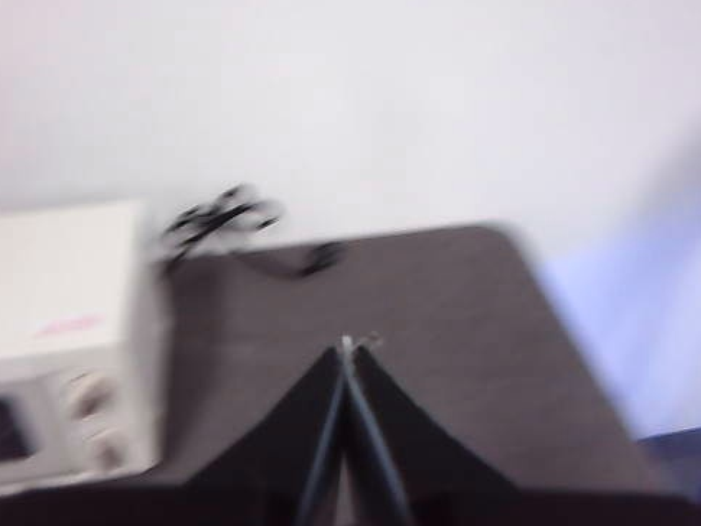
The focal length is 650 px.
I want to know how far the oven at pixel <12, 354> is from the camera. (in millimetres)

522 mm

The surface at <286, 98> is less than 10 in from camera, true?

No

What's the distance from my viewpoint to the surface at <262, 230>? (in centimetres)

94.1 cm

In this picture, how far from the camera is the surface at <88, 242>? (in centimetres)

63.3 cm

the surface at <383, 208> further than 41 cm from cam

Yes

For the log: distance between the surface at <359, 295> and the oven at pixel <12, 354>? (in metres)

0.463 m

